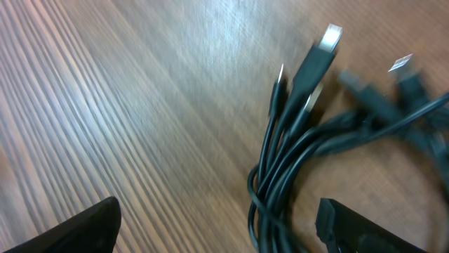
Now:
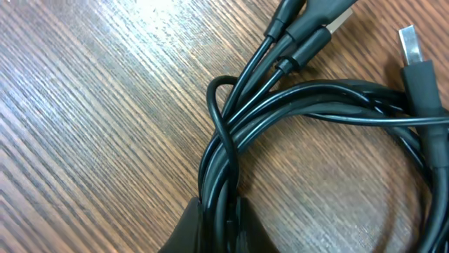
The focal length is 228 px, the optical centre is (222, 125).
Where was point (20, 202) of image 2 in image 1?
[149, 227]
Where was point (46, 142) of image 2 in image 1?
[171, 188]
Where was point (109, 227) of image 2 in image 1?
out of view
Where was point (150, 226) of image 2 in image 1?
out of view
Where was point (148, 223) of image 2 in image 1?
out of view
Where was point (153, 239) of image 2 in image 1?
out of view
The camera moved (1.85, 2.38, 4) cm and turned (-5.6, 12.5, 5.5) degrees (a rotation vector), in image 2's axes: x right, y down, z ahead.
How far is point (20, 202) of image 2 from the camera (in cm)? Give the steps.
Match in image 1: (149, 227)
Lens distortion: small
Without the rotation = (149, 227) rotated by (5.6, -12.5, -5.5) degrees = (104, 219)
Shift in x = 104 - 20 = 84 px
Pixels from centre = 104 - 222 = -118 px
Depth = (focal length × move right - pixels from centre × move ahead) / shift = (228 × 1.85 - (-118) × 4) / 84 = (421.8 - (-472)) / 84 = 893.8 / 84 = 10.6 cm
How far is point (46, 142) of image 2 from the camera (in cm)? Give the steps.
Match in image 1: (171, 188)
Lens distortion: small
Without the rotation = (171, 188) rotated by (5.6, -12.5, -5.5) degrees = (123, 175)
Shift in x = 123 - 46 = 77 px
Pixels from centre = 123 - 222 = -99 px
Depth = (focal length × move right - pixels from centre × move ahead) / shift = (228 × 1.85 - (-99) × 4) / 77 = (421.8 - (-396)) / 77 = 817.8 / 77 = 10.6 cm
